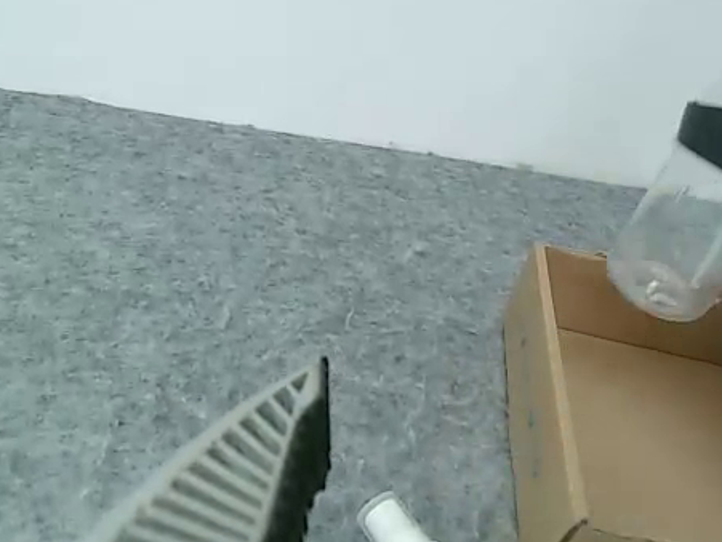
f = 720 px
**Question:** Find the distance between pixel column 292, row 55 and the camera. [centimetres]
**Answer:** 45.6 centimetres

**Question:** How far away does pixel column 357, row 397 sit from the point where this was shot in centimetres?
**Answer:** 31.8 centimetres

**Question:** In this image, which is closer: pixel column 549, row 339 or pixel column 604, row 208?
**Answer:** pixel column 549, row 339

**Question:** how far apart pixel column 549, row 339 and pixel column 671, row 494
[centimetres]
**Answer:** 9.2 centimetres

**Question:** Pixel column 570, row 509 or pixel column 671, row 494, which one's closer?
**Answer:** pixel column 570, row 509

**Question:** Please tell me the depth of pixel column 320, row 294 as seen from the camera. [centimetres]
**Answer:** 36.6 centimetres

